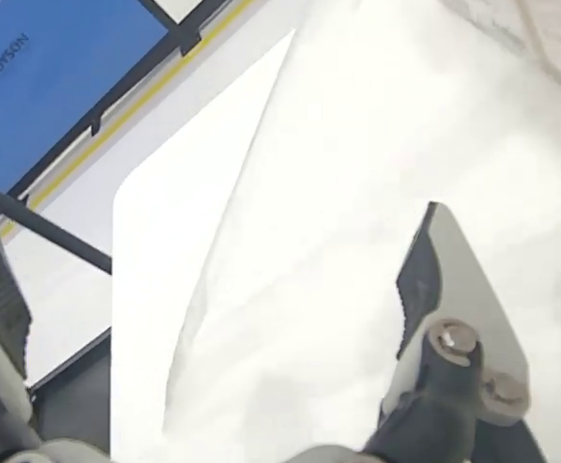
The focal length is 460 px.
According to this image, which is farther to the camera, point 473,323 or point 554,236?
point 554,236

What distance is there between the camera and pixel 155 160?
0.457 meters

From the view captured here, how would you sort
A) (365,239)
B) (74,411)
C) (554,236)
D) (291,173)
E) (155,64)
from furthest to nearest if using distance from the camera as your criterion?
1. (155,64)
2. (74,411)
3. (291,173)
4. (365,239)
5. (554,236)

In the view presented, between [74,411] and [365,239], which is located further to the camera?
[74,411]

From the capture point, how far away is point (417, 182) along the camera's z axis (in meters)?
0.267

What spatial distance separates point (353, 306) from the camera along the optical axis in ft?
0.832

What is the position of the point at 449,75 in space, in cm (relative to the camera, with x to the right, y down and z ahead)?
(10.2, -9.5, 29.0)

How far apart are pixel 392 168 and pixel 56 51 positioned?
2421mm

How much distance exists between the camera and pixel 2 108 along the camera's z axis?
227.4cm

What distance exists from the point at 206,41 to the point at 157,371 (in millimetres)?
2195

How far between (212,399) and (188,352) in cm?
4.0

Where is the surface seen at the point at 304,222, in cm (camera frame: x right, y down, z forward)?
(1.5, -0.6, 30.2)

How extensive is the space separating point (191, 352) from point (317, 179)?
14.1cm

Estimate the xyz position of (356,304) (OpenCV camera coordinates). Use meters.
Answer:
(0.039, 0.037, 0.253)

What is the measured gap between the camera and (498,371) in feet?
0.309

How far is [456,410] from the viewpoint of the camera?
0.262 ft

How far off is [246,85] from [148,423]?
0.296 meters

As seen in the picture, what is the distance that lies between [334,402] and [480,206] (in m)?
0.118

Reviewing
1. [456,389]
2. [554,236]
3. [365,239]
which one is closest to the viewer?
[456,389]

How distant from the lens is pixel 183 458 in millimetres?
266

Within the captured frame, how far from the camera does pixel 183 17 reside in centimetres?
225.6

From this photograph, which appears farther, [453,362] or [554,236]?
[554,236]

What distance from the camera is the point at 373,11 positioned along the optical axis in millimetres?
365
